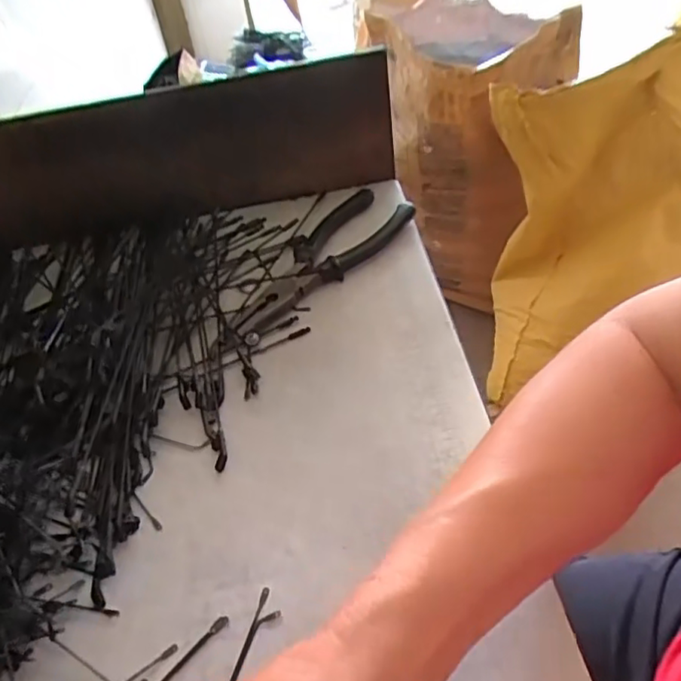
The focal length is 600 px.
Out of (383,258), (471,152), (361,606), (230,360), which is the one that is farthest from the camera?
(471,152)

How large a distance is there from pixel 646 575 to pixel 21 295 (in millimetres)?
538

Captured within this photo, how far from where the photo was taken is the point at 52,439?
370 millimetres

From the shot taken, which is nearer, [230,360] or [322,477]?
[322,477]

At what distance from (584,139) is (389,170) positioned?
0.467m

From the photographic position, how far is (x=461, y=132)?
3.334 feet

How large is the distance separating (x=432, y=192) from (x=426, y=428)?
85.1 cm

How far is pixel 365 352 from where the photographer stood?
0.405m

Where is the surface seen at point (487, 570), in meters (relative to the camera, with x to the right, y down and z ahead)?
(0.053, 0.083, 0.215)

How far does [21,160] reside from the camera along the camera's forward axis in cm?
46.5

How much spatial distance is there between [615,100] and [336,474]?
2.429ft

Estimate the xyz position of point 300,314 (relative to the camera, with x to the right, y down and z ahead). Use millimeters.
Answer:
(-29, -19, 434)

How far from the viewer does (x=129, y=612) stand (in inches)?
12.06

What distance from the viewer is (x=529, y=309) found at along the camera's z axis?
3.828 feet

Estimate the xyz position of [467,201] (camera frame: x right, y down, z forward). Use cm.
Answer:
(24.9, -27.2, 117.0)

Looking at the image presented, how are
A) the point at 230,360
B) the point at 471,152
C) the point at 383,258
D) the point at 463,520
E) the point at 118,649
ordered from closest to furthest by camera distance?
the point at 463,520 → the point at 118,649 → the point at 230,360 → the point at 383,258 → the point at 471,152

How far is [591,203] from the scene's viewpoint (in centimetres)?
98.6

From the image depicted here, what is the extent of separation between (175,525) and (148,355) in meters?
0.124

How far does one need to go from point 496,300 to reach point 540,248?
16.2 centimetres

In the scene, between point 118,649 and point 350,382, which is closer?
point 118,649

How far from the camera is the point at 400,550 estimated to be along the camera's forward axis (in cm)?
21.3

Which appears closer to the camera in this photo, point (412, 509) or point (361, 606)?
point (361, 606)

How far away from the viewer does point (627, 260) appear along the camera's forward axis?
1004mm
